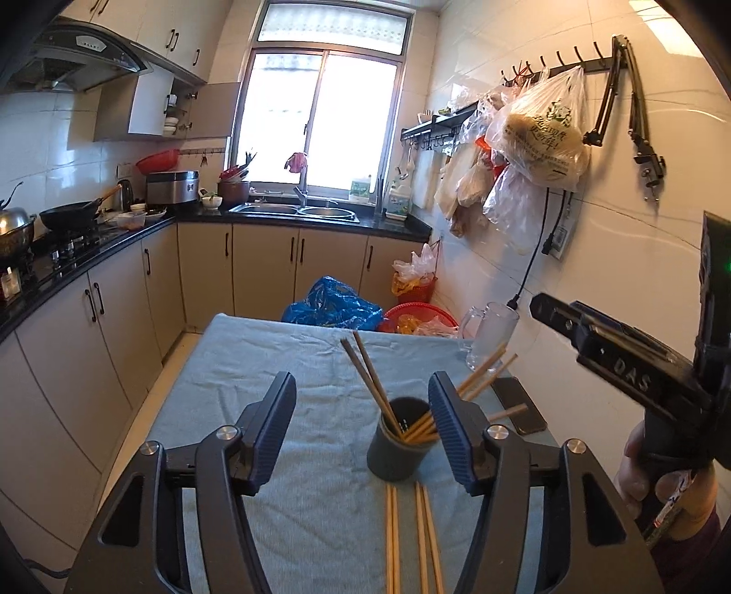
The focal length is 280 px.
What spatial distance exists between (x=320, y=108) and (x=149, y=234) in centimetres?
144.1

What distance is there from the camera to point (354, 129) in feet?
5.796

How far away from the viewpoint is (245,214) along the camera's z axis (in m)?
1.382

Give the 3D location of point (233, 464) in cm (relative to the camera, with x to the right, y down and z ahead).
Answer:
(-4.0, 4.9, 6.9)

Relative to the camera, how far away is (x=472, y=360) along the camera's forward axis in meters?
0.611

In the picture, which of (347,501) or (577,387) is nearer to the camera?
(347,501)

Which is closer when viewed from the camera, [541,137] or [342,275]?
[541,137]

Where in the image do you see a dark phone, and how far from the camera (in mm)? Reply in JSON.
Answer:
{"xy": [521, 405], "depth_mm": 499}

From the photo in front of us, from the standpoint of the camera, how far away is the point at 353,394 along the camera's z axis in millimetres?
483

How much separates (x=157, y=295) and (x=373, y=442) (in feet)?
4.582

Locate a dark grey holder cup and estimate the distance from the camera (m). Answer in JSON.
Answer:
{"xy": [396, 445], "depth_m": 0.296}

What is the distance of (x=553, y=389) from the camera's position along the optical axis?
58.4 centimetres

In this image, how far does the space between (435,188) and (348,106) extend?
0.964 metres

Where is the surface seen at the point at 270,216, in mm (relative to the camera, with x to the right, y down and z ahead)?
(-491, -463, 1378)

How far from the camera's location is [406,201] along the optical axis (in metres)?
1.799

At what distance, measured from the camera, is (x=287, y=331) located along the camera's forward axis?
0.615 meters

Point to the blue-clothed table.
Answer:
[274, 365]

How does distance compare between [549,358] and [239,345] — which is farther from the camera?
[549,358]

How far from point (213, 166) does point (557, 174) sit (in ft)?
6.613

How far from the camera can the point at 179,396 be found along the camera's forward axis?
377 millimetres
